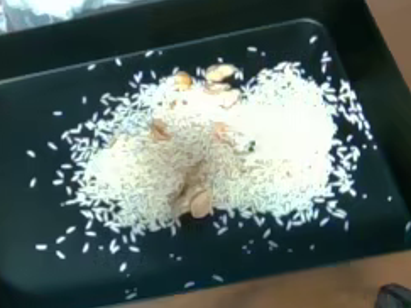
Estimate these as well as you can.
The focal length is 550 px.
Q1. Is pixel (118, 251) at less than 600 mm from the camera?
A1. yes

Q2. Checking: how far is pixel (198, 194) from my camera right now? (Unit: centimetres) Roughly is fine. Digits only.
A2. 35

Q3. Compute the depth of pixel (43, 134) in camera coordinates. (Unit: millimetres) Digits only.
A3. 358

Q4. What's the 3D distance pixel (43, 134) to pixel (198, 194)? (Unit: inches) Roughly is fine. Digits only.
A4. 4

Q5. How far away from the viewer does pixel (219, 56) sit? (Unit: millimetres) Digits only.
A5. 390

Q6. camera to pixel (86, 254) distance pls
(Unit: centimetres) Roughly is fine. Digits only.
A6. 33

